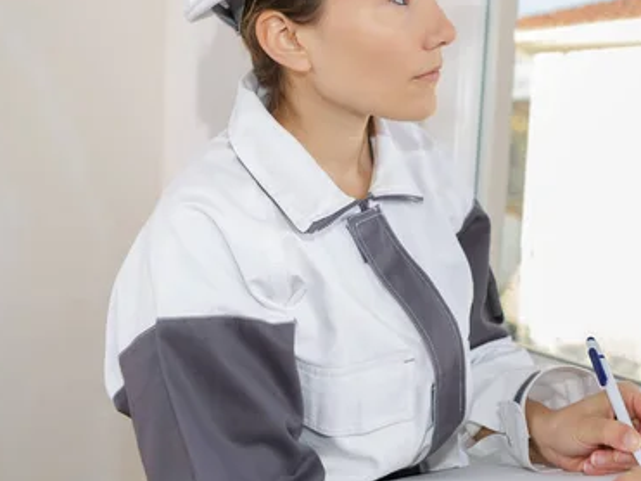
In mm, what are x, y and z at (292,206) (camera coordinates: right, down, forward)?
(-24, -29, 819)

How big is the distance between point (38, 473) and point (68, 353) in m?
0.15

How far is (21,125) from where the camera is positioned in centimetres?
116

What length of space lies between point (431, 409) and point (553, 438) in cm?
12

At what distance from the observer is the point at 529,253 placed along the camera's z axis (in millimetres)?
1198

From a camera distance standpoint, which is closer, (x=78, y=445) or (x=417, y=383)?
(x=417, y=383)

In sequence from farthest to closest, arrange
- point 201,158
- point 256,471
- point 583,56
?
1. point 583,56
2. point 201,158
3. point 256,471

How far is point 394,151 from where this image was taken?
927 millimetres

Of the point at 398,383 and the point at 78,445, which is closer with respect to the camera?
the point at 398,383

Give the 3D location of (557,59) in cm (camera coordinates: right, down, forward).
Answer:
(29, -22, 115)

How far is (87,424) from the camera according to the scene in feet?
4.16

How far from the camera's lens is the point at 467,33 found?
115cm

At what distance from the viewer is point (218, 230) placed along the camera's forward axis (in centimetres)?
79

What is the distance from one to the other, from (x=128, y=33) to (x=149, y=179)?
20cm

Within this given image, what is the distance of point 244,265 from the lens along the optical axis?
2.57ft

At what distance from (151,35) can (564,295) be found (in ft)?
2.08

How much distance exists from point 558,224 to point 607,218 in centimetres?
8

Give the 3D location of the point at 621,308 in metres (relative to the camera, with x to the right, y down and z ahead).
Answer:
(0.35, 0.08, 1.07)

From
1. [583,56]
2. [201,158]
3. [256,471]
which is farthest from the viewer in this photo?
[583,56]

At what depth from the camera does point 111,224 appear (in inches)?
49.7

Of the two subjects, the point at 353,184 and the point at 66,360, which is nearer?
the point at 353,184

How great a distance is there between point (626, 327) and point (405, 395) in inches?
14.4

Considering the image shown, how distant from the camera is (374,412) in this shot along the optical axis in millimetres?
821
